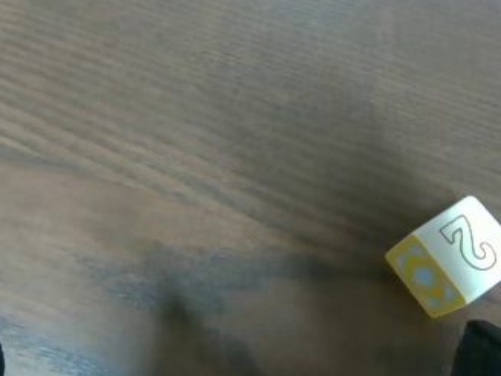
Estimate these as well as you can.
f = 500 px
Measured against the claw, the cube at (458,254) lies right.
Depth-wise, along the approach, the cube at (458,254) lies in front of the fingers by 7.0 centimetres.
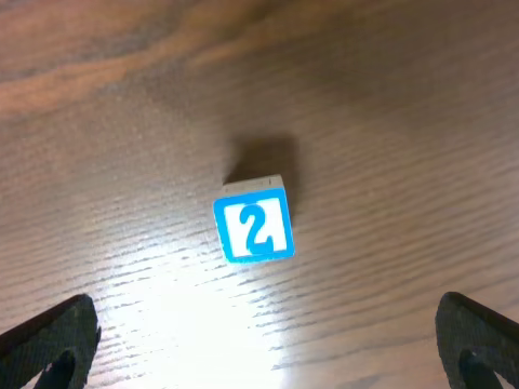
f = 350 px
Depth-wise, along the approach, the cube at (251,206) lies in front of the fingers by 5.4 centimetres.
